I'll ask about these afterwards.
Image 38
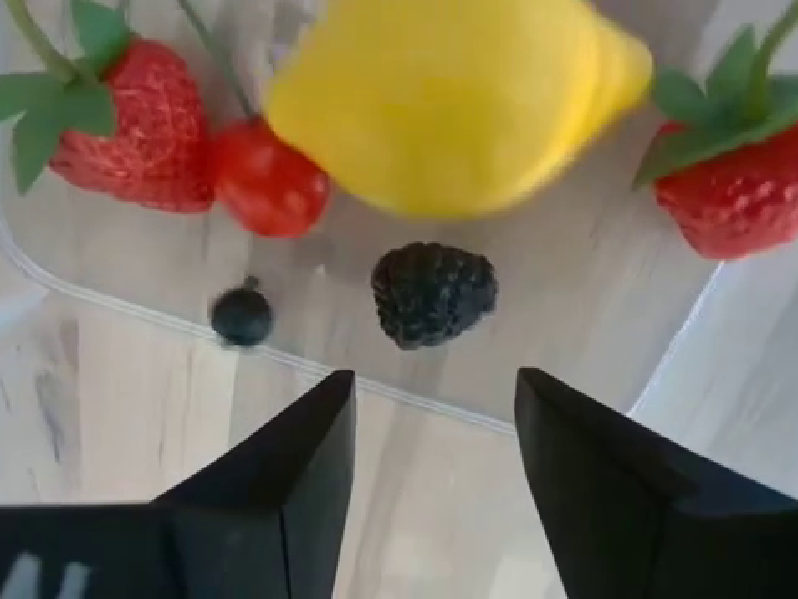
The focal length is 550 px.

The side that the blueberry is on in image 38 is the left.
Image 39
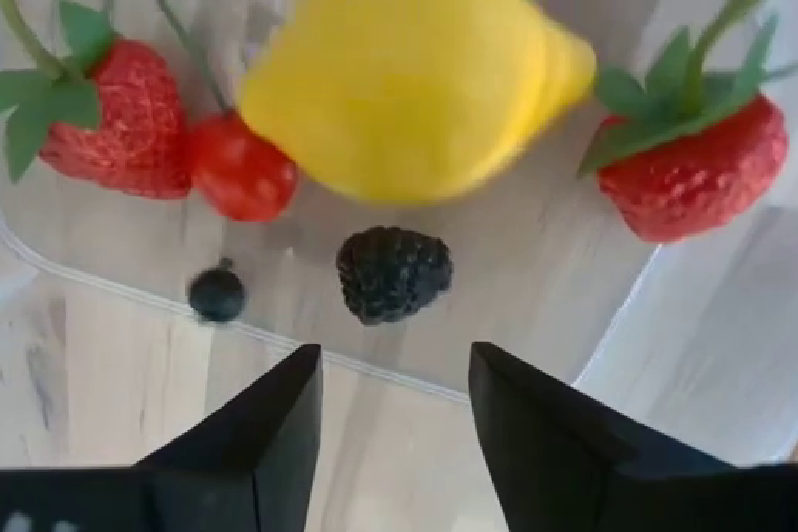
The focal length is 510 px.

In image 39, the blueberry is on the left.
